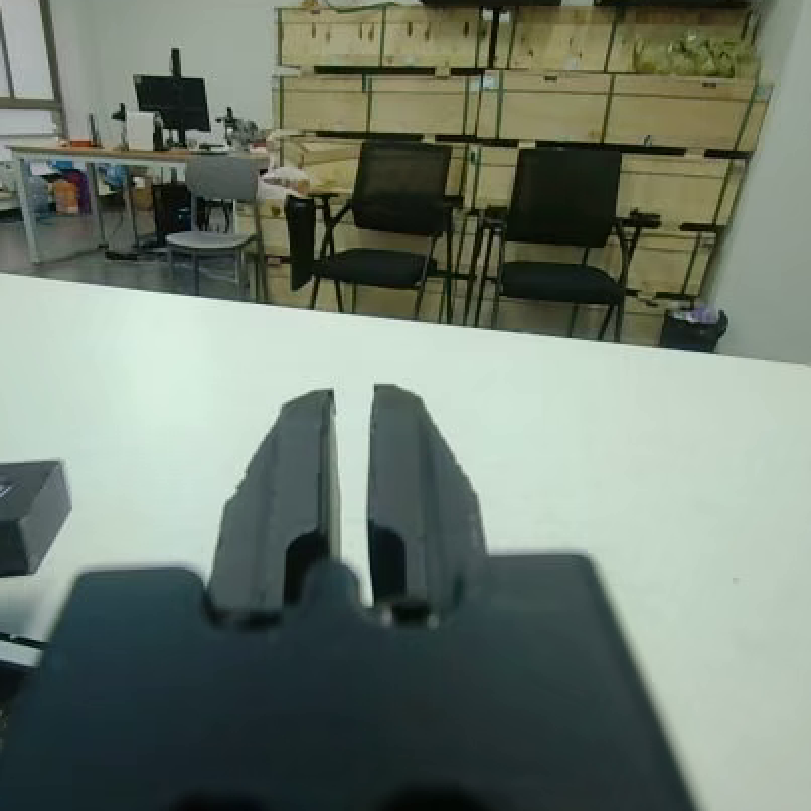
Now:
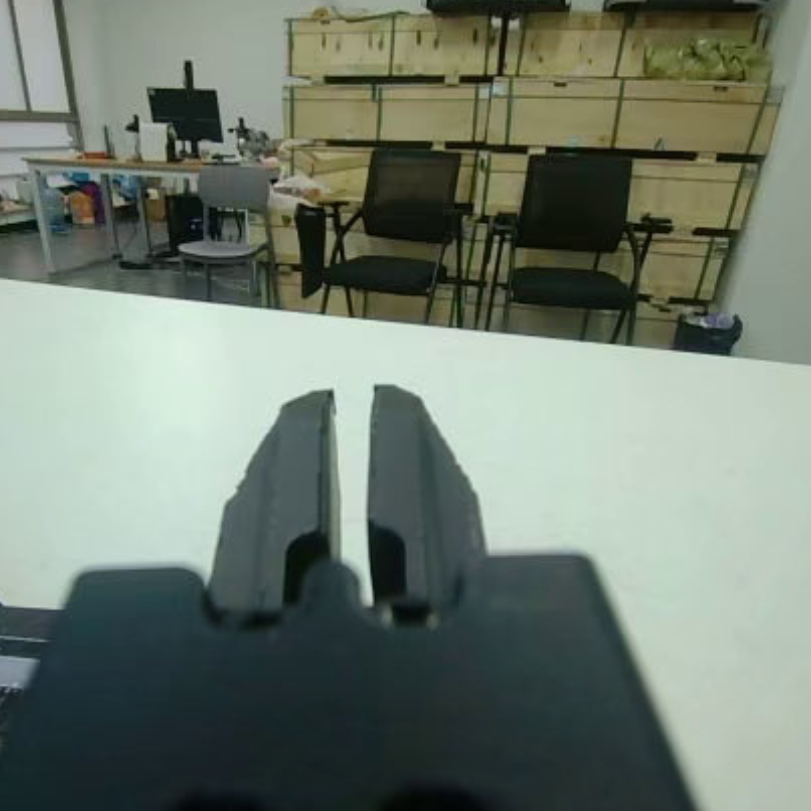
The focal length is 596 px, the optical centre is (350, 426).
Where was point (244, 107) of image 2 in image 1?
[232, 96]
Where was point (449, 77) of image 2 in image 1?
[440, 69]
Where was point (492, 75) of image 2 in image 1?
[482, 68]
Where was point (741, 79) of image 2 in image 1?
[730, 76]
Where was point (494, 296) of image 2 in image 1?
[483, 290]
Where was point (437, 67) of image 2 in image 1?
[428, 59]
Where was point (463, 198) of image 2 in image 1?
[453, 191]
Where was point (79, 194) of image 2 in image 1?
[64, 182]
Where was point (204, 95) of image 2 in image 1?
[191, 84]
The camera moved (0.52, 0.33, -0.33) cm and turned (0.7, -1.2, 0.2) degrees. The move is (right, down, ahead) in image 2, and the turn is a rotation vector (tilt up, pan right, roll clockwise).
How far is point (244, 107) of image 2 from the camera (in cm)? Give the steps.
In image 1: (232, 96)
Lens distortion: small
Without the rotation = (232, 96) rotated by (-0.7, 1.2, -0.2) degrees = (245, 107)
Disparity in x = 245 - 244 = 1 px, too small to triangulate
Depth ≈ 436.3 cm
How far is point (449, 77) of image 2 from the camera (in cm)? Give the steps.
In image 1: (440, 69)
Lens distortion: small
Without the rotation = (440, 69) rotated by (-0.7, 1.2, -0.2) degrees = (451, 77)
Disparity in x = 451 - 449 = 2 px, too small to triangulate
Depth ≈ 287.0 cm
